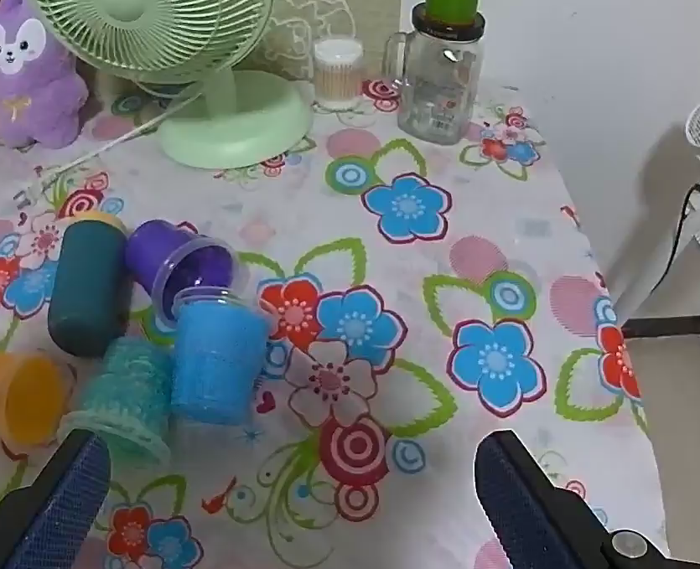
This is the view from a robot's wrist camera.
Operator: I'd like the distance from the camera to the spot at pixel (182,287). Report lengths in inches.
Robot: 14.6 inches
Operator: Has the spot at pixel (489,320) got more than 30 inches of space between it and the camera? Answer yes or no.
Robot: no
Operator: Say how far the spot at pixel (164,10) is from the spot at pixel (614,81). Report lengths in inches.
Robot: 24.1 inches
Operator: Give the 3D distance separating the spot at pixel (417,561) and the spot at pixel (14,514). Report lengths in inches.
Robot: 11.4 inches
Operator: How far would I have to move to get from the spot at pixel (144,31) to the spot at pixel (182,287) in a straight line in inches?
Robot: 8.1 inches
